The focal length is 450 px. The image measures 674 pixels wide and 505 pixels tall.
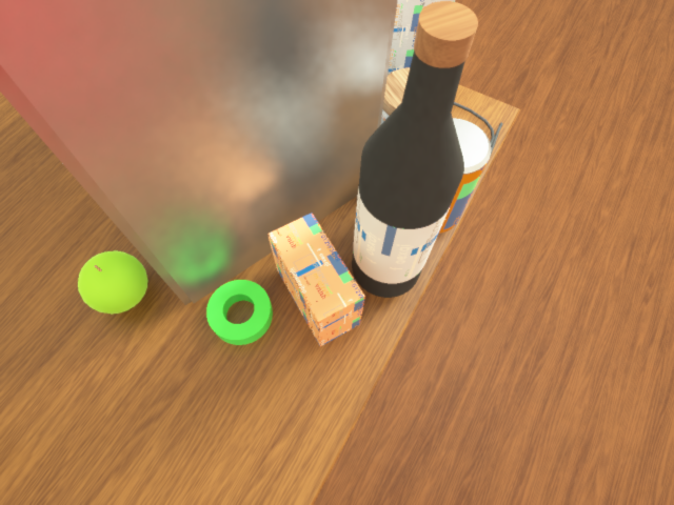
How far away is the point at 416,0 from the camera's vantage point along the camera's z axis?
453 mm

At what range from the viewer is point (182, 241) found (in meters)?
0.385

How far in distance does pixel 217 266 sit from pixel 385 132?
0.234 metres

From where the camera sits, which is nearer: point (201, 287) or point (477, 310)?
point (201, 287)

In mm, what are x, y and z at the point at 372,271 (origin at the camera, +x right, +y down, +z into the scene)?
(34, 19, 438)

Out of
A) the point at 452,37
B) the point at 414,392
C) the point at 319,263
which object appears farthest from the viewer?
the point at 414,392

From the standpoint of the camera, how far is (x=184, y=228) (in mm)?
374

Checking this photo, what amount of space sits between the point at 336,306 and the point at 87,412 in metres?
0.262

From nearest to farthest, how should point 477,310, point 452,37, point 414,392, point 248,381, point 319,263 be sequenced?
point 452,37, point 319,263, point 248,381, point 414,392, point 477,310

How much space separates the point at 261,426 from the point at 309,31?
0.339 meters

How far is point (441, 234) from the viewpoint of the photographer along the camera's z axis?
20.45 inches

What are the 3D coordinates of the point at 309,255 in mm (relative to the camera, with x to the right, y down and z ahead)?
(-25, 2, 413)

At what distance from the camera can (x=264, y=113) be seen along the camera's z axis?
0.332 meters

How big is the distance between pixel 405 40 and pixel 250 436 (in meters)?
0.437

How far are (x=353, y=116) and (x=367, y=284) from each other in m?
0.169

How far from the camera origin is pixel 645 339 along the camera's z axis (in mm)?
1402

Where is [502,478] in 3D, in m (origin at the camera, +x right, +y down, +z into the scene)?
(0.449, 0.611, 1.228)

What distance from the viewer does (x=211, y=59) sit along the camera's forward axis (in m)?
0.269

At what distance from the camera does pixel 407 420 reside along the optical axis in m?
1.291

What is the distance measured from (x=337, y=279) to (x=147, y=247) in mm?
160

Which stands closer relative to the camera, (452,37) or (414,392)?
(452,37)

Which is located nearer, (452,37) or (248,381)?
(452,37)

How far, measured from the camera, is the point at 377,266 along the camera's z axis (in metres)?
0.422
